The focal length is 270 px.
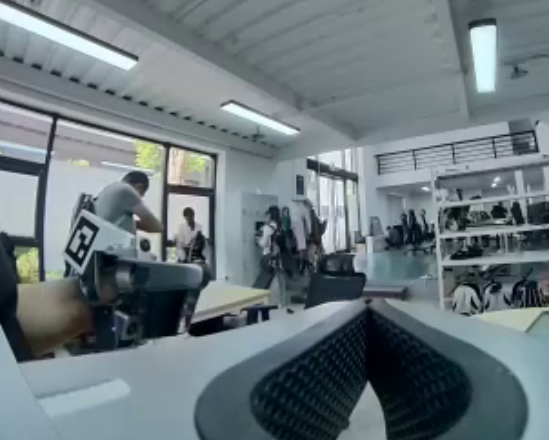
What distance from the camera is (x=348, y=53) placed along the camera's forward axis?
2.272m

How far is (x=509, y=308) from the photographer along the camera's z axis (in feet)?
7.807

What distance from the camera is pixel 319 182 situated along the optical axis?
584.4 cm

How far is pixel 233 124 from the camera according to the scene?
4.479 metres

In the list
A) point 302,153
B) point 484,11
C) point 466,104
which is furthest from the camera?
point 302,153

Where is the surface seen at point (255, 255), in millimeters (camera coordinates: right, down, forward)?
(-324, 591, 4803)

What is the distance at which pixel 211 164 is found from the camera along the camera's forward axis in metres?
5.041

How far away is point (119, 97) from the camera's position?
346.0 centimetres

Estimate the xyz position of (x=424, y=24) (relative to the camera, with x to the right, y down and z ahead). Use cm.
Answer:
(115.7, -162.8, 166.7)

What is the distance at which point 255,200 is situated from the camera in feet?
15.702

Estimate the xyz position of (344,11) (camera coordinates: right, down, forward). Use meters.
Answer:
(0.444, -1.601, 1.701)

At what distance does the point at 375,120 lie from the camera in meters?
3.931

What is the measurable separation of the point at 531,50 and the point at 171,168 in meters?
5.180

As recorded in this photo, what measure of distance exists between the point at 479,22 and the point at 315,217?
5039 millimetres

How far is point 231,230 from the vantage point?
4725 millimetres

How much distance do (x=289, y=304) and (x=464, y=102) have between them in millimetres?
4143

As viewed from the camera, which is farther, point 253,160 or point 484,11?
point 253,160

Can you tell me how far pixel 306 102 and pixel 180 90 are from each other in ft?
5.225

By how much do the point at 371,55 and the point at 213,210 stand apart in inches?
146.21

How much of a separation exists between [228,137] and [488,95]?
4.251 meters

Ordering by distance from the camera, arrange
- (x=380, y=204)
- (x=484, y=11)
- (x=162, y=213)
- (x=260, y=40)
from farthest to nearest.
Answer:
(x=380, y=204), (x=162, y=213), (x=260, y=40), (x=484, y=11)

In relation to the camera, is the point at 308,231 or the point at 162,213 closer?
the point at 162,213

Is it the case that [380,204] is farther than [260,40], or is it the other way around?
[380,204]
